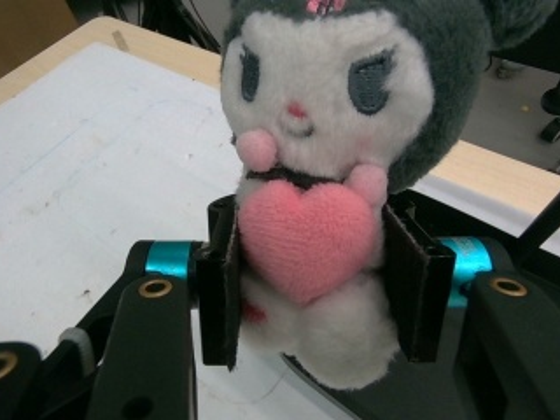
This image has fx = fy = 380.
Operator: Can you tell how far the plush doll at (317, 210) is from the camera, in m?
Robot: 0.08 m
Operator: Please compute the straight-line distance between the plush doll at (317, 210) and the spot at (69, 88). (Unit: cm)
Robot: 49 cm
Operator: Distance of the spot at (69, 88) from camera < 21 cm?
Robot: no
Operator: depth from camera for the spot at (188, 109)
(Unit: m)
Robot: 0.41 m
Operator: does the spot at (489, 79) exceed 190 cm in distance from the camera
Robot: no
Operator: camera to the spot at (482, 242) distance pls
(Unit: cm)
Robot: 8 cm
